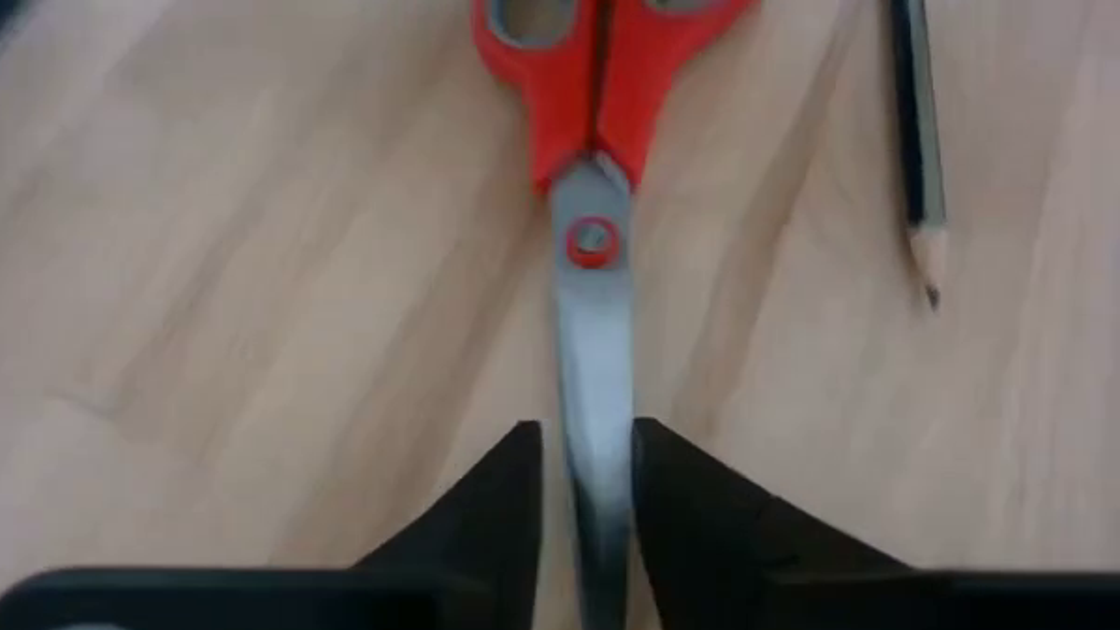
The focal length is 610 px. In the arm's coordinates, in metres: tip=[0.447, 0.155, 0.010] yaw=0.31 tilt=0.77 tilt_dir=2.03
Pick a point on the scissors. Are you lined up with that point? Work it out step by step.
Scissors: pixel (593, 75)
Going straight down, the gripper lands at: (582, 443)
Offset right in the picture: about 0.005 m
Offset up in the picture: about 0.079 m
Picture right, in the arm's axes = (cos(yaw), sin(yaw)) = (cos(0.31), sin(0.31)) = (0.952, 0.305)
Picture up, in the arm's axes = (-sin(yaw), cos(yaw)) = (-0.305, 0.952)
Move = offset right * picture right + offset up * picture up = 0.005 * (0.952, 0.305) + 0.079 * (-0.305, 0.952) = (-0.019, 0.077) m
New position = tip + move = (0.447, 0.155) + (-0.019, 0.077) = (0.428, 0.232) m
Length of the move = sqrt((-0.019)^2 + 0.077^2) = 0.079 m
Lined up (within 0.02 m)? 0.079 >= 0.02, so no
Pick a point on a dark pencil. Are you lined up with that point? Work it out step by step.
Dark pencil: pixel (909, 75)
Going straight down, the gripper lands at: (582, 443)
Offset right in the picture: about 0.078 m
Offset up in the picture: about 0.086 m
Picture right, in the arm's axes = (cos(yaw), sin(yaw)) = (cos(0.31), sin(0.31)) = (0.952, 0.305)
Picture up, in the arm's axes = (-sin(yaw), cos(yaw)) = (-0.305, 0.952)
Move = offset right * picture right + offset up * picture up = 0.078 * (0.952, 0.305) + 0.086 * (-0.305, 0.952) = (0.048, 0.106) m
New position = tip + move = (0.447, 0.155) + (0.048, 0.106) = (0.495, 0.261) m
Length of the move = sqrt(0.048^2 + 0.106^2) = 0.116 m
Lined up (within 0.02 m)? 0.116 >= 0.02, so no
